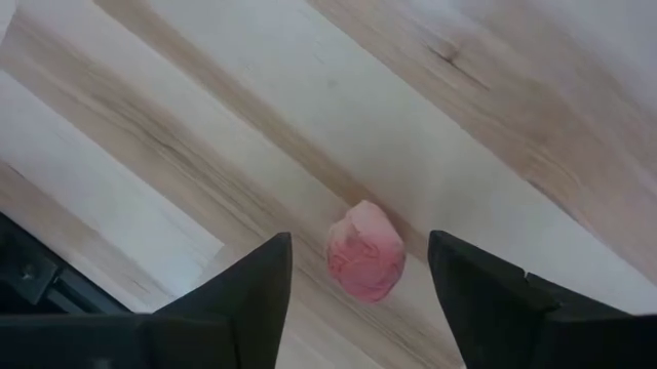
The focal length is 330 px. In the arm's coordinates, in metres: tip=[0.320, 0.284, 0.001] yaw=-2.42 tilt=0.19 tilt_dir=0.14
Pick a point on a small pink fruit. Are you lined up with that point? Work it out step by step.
Small pink fruit: pixel (364, 251)
Spot straight below the gripper: (360, 242)
Error right in the picture ≈ 0.002 m
Error up in the picture ≈ -0.001 m
Picture right, in the arm's axes = (cos(yaw), sin(yaw)) = (cos(-2.42), sin(-2.42)) = (-0.751, -0.661)
Picture up, in the arm's axes = (-sin(yaw), cos(yaw)) = (0.661, -0.751)
Move = error right · picture right + error up · picture up = 0.002 · (-0.751, -0.661) + (-0.001) · (0.661, -0.751) = (-0.002, -0.001) m
Goal = tip + move = (0.320, 0.284) + (-0.002, -0.001) = (0.318, 0.283) m
Distance to move = √((-0.002)² + (-0.001)²) = 0.002 m
Lined up (within 0.02 m)? 0.002 < 0.02, so yes
